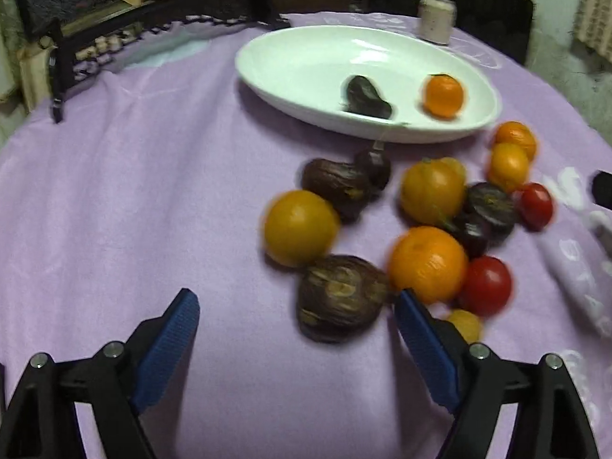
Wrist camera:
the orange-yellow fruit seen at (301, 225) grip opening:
33 mm
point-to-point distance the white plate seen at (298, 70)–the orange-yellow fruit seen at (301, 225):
227 mm
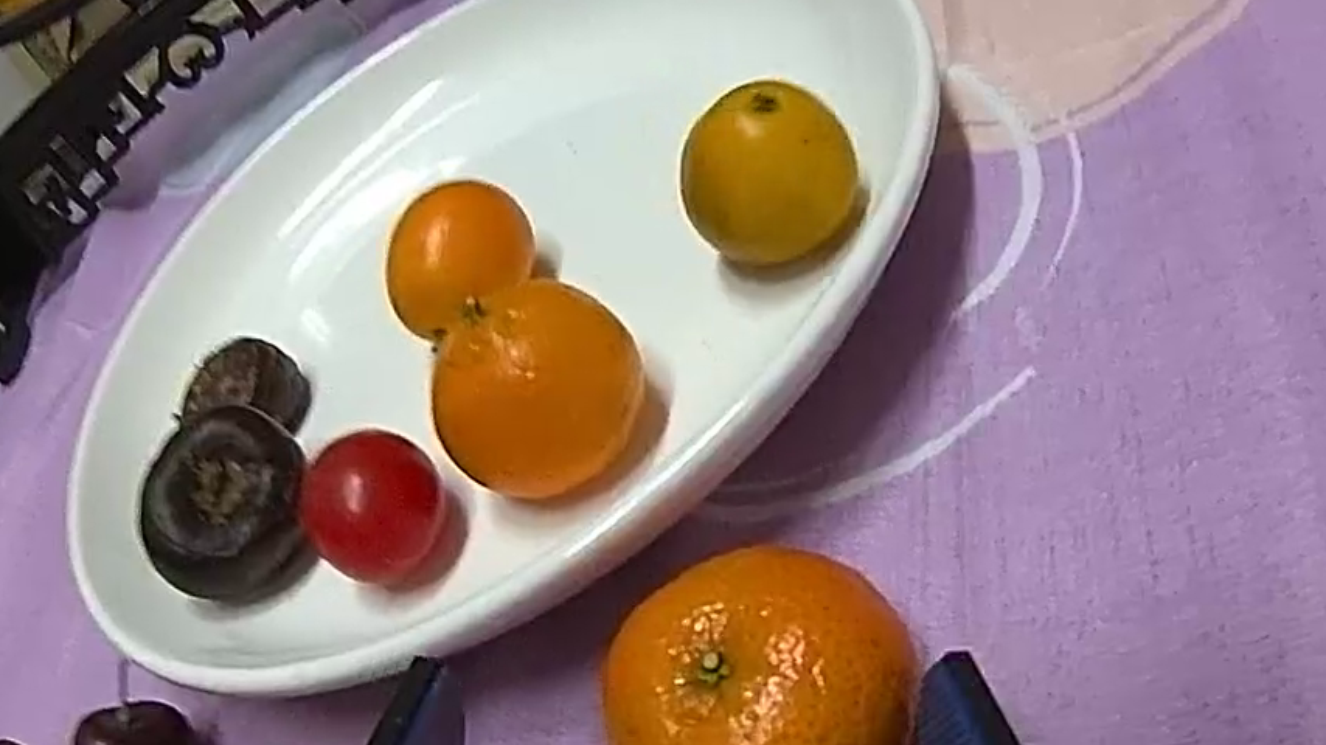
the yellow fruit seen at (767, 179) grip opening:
37 mm
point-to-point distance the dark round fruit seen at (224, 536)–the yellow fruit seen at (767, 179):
138 mm
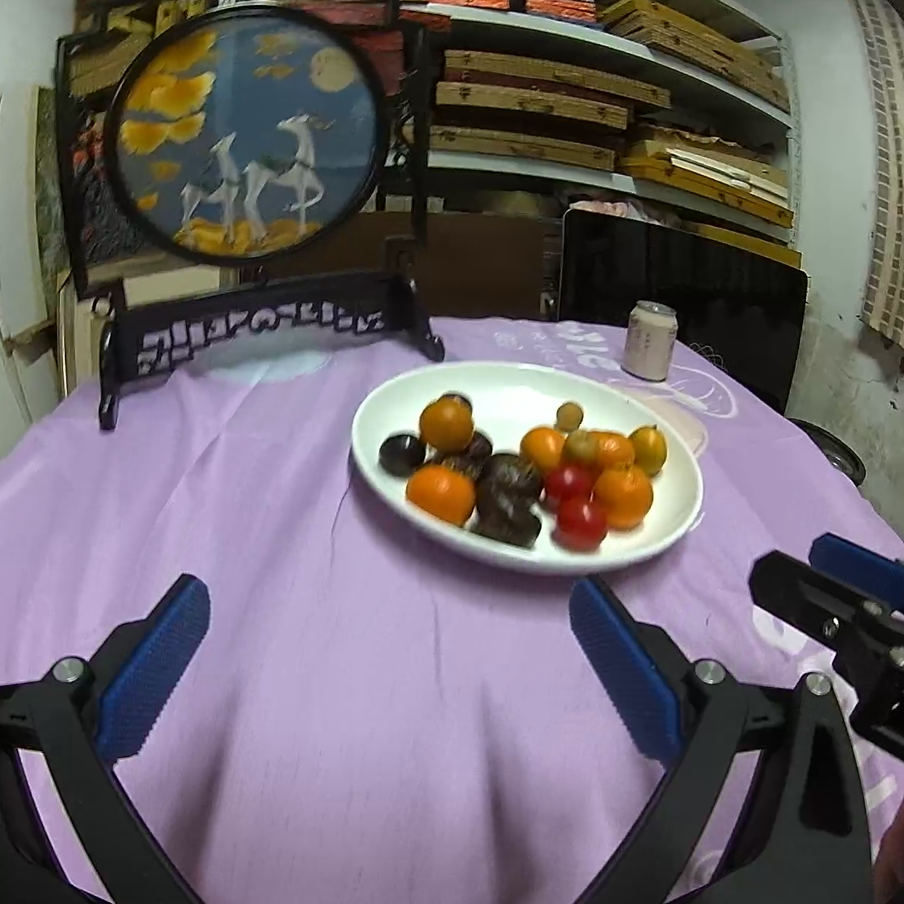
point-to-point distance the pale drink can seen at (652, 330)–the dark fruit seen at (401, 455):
383 mm
